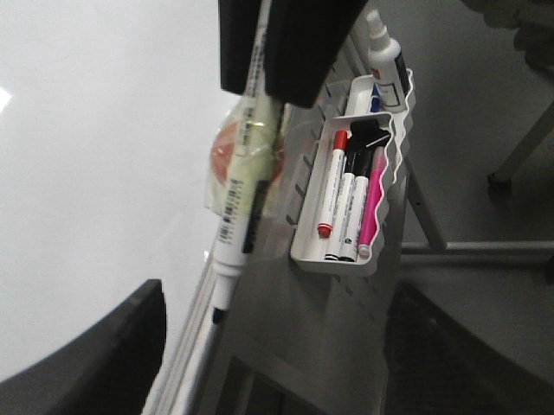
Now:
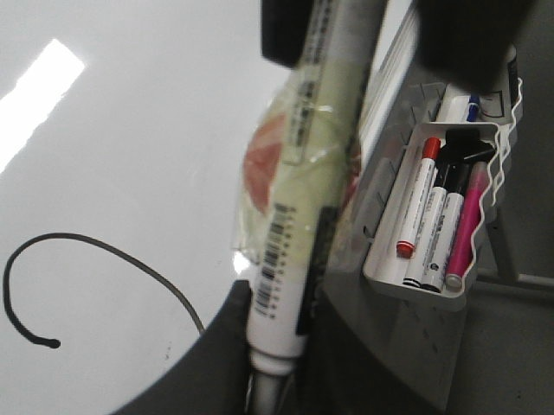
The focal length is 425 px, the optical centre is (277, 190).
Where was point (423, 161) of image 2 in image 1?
[334, 152]
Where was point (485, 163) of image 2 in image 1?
[382, 148]
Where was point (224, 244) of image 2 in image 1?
[150, 242]
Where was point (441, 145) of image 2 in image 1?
[348, 136]
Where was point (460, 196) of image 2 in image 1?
[366, 178]
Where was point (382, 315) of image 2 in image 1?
[314, 291]
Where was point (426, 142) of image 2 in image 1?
[335, 135]
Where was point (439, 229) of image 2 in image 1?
[350, 209]
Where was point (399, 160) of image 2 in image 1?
[313, 153]
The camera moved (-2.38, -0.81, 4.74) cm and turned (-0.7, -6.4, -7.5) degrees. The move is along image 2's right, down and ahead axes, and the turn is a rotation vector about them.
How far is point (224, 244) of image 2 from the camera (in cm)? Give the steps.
Same point in image 1: (150, 242)
Lens distortion: small
Without the rotation = (150, 242) rotated by (0.7, 6.4, 7.5) degrees = (195, 222)
Parallax in x = 195 - 224 = -29 px
Pixels from centre = 195 - 277 = -82 px
Depth = (focal length * move right - pixels from centre * move ahead) / parallax = (425 * (-2.38) - (-82) * 4.74) / (-29) = (-1011.5 - (-388.68)) / (-29) = -622.82 / (-29) = 21.5 cm
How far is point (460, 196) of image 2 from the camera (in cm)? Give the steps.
Same point in image 1: (366, 178)
Lens distortion: small
Without the rotation = (366, 178) rotated by (0.7, 6.4, 7.5) degrees = (418, 188)
Parallax in x = 418 - 460 = -42 px
Pixels from centre = 418 - 277 = 141 px
Depth = (focal length * move right - pixels from centre * move ahead) / parallax = (425 * (-2.38) - 141 * 4.74) / (-42) = (-1011.5 - 668.34) / (-42) = -1679.84 / (-42) = 40.0 cm
